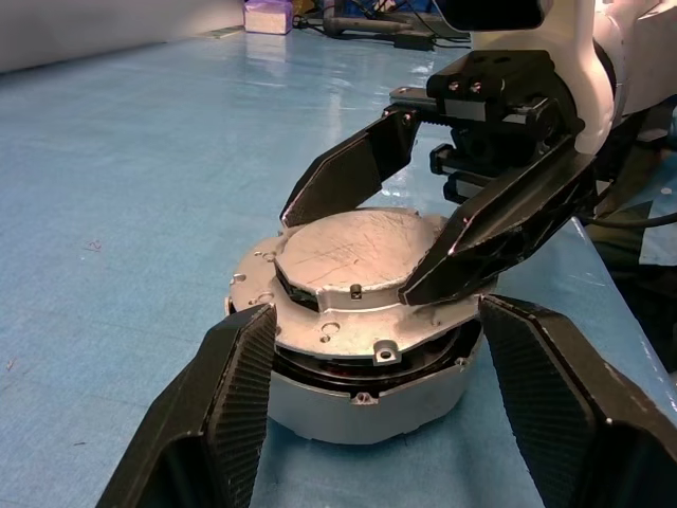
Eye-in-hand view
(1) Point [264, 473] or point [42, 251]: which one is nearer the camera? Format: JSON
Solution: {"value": "point [264, 473]"}
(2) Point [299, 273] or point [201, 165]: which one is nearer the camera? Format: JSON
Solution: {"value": "point [299, 273]"}
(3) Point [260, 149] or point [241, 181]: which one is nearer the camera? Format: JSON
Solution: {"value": "point [241, 181]"}
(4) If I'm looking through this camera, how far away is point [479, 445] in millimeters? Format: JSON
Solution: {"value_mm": 138}
